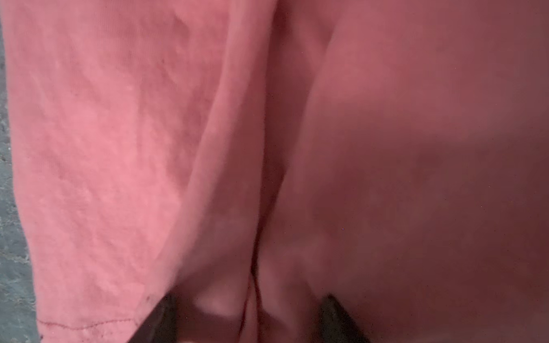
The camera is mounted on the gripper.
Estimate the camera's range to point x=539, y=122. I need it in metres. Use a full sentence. The range from the camera to point x=539, y=122 is 0.07 meters.
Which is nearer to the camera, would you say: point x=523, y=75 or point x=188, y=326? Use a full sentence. Of the two, point x=523, y=75 and point x=188, y=326, the one nearest the camera is point x=523, y=75.
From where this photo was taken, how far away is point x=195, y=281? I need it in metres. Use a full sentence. Point x=195, y=281 sits 0.09 meters from the camera.
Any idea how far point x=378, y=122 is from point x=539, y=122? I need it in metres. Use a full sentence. Point x=378, y=122 and point x=539, y=122 are 0.04 meters apart.
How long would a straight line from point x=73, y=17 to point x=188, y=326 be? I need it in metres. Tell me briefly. Straight-line distance, point x=73, y=17 to point x=188, y=326: 0.11 meters.
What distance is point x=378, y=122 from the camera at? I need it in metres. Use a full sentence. Seen from the camera, point x=378, y=122 lies at a depth of 0.08 meters.
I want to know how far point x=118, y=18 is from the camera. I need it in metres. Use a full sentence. Relative to the camera, point x=118, y=18 sits at a depth of 0.08 meters.
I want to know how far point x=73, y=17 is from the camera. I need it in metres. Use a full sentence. Point x=73, y=17 appears at a camera distance of 0.09 meters.
